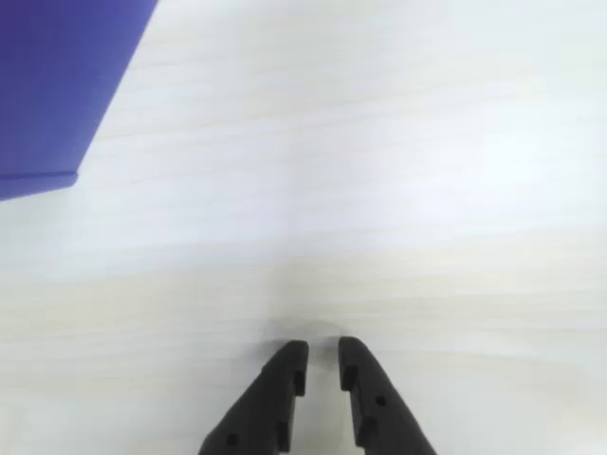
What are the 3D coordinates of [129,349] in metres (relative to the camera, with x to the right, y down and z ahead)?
(-0.059, 0.040, 0.132)

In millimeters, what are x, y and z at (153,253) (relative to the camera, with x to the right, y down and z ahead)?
(-47, 2, 125)

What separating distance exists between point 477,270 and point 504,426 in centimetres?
5.9

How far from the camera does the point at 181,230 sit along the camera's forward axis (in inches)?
4.82

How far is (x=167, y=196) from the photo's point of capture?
0.121 m

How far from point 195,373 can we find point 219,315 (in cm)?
2.6

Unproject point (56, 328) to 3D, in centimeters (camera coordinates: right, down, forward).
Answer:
(-9.0, 3.2, 13.5)

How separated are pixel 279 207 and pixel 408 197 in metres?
0.044

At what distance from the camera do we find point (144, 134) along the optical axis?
0.391 ft

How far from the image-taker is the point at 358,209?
0.114 metres

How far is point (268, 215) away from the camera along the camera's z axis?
118 millimetres

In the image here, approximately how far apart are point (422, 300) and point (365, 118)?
0.215 ft

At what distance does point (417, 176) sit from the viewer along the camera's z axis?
4.35 inches

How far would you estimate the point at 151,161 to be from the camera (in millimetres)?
120

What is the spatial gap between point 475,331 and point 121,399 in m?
0.138

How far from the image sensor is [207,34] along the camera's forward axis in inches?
4.40

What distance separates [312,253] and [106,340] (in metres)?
0.090

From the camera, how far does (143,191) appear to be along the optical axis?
0.122 meters
